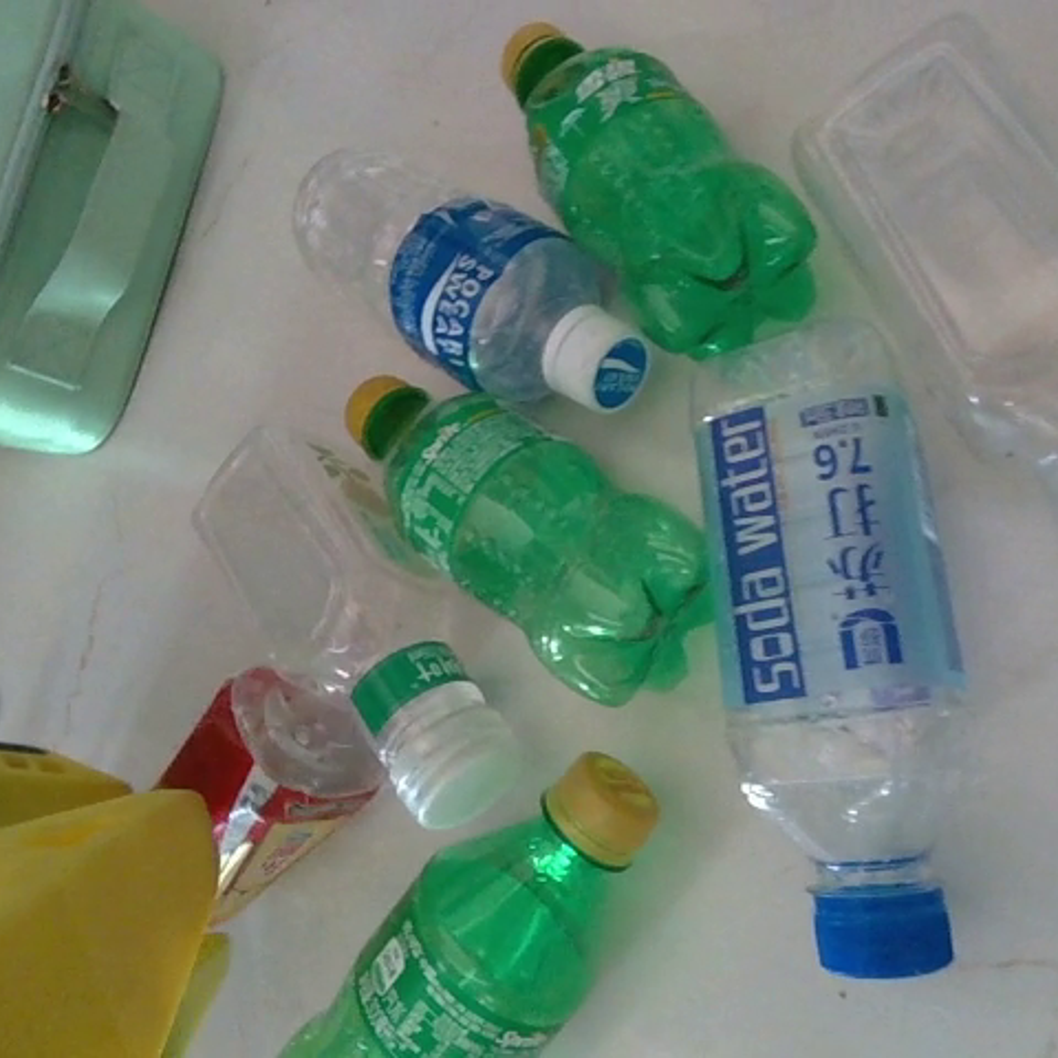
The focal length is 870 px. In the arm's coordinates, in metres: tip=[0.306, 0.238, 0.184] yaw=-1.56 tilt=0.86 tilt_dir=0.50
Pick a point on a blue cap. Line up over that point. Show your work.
Blue cap: at (878, 931)
Going straight down, the gripper lands at: (890, 801)
Offset right in the picture ≈ -0.005 m
Offset up in the picture ≈ -0.029 m
Picture right, in the arm's axes = (cos(yaw), sin(yaw)) = (cos(-1.56), sin(-1.56)) = (0.011, -1.000)
Picture up, in the arm's axes = (-sin(yaw), cos(yaw)) = (1.000, 0.011)
Move = offset right × picture right + offset up × picture up = -0.005 × (0.011, -1.000) + (-0.029) × (1.000, 0.011) = (-0.029, 0.005) m
Target = tip + move = (0.306, 0.238) + (-0.029, 0.005) = (0.277, 0.243) m
Length of the move = √((-0.029)² + 0.005²) = 0.029 m
Lined up already (within 0.02 m)? 0.029 ≥ 0.02, so no
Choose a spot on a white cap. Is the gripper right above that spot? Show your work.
White cap: at (594, 358)
Going straight down, the gripper lands at: (890, 801)
Offset right in the picture ≈ -0.083 m
Offset up in the picture ≈ 0.130 m
Picture right, in the arm's axes = (cos(yaw), sin(yaw)) = (cos(-1.56), sin(-1.56)) = (0.011, -1.000)
Picture up, in the arm's axes = (-sin(yaw), cos(yaw)) = (1.000, 0.011)
Move = offset right × picture right + offset up × picture up = -0.083 × (0.011, -1.000) + 0.130 × (1.000, 0.011) = (0.129, 0.084) m
Target = tip + move = (0.306, 0.238) + (0.129, 0.084) = (0.435, 0.322) m
Length of the move = √(0.129² + 0.084²) = 0.154 m
Lined up (within 0.02 m)? 0.154 ≥ 0.02, so no
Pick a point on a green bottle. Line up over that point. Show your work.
Green bottle: at (481, 964)
Going straight down, the gripper lands at: (890, 801)
Offset right in the picture ≈ -0.109 m
Offset up in the picture ≈ -0.045 m
Picture right, in the arm's axes = (cos(yaw), sin(yaw)) = (cos(-1.56), sin(-1.56)) = (0.011, -1.000)
Picture up, in the arm's axes = (-sin(yaw), cos(yaw)) = (1.000, 0.011)
Move = offset right × picture right + offset up × picture up = -0.109 × (0.011, -1.000) + (-0.045) × (1.000, 0.011) = (-0.046, 0.109) m
Target = tip + move = (0.306, 0.238) + (-0.046, 0.109) = (0.260, 0.347) m
Length of the move = √((-0.046)² + 0.109²) = 0.118 m
Lined up already (within 0.02 m)? 0.118 ≥ 0.02, so no
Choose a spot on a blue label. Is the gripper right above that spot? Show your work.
Blue label: at (455, 252)
Going straight down, the gripper lands at: (890, 801)
Offset right in the picture ≈ -0.126 m
Offset up in the picture ≈ 0.170 m
Picture right, in the arm's axes = (cos(yaw), sin(yaw)) = (cos(-1.56), sin(-1.56)) = (0.011, -1.000)
Picture up, in the arm's axes = (-sin(yaw), cos(yaw)) = (1.000, 0.011)
Move = offset right × picture right + offset up × picture up = -0.126 × (0.011, -1.000) + 0.170 × (1.000, 0.011) = (0.169, 0.128) m
Target = tip + move = (0.306, 0.238) + (0.169, 0.128) = (0.475, 0.366) m
Length of the move = √(0.169² + 0.128²) = 0.212 m
Lined up (within 0.02 m)? 0.212 ≥ 0.02, so no
